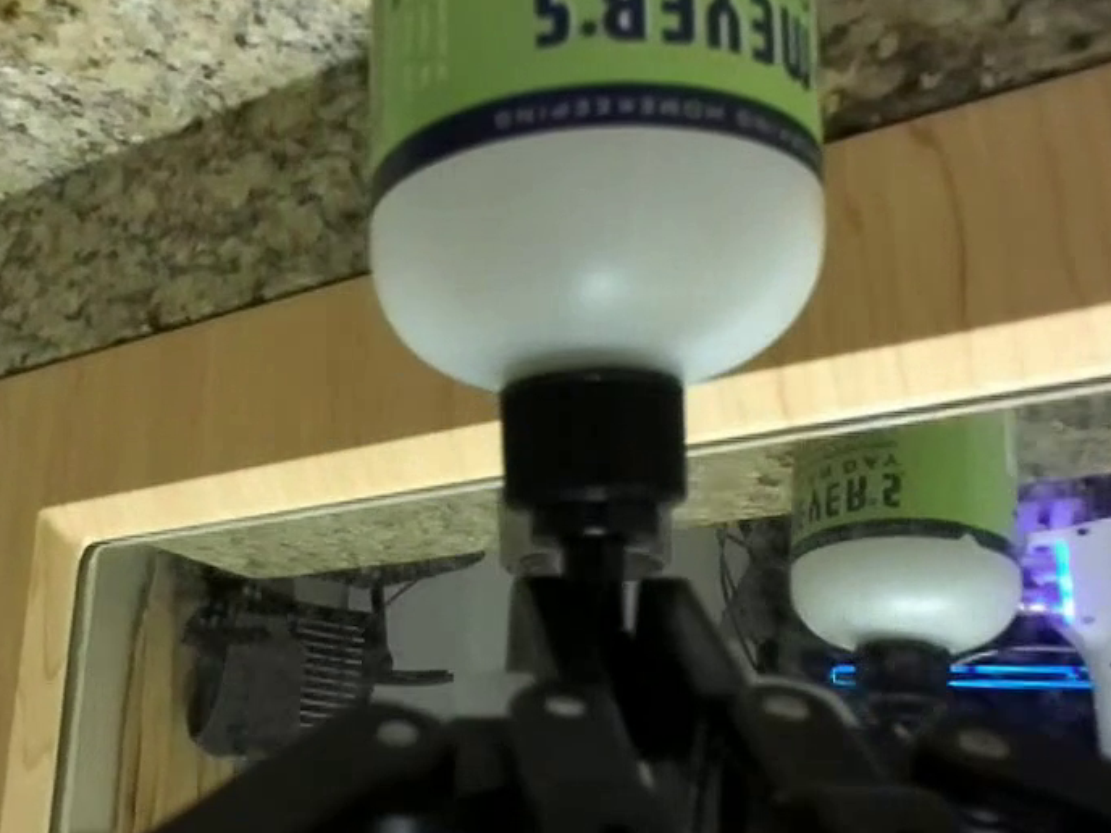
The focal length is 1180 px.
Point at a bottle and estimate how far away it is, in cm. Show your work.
Position in the image: (599, 239)
Edges: (370, 255), (821, 255)
Size in pixels = 821 - 370 = 451 px
True size: about 6.3 cm
Distance from the camera = focal length * true size / size in pixels = 1180 * 6.3 / 451 = 16.5 cm
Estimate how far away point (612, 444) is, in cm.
16.3
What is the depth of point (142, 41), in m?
0.379
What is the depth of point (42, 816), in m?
0.388
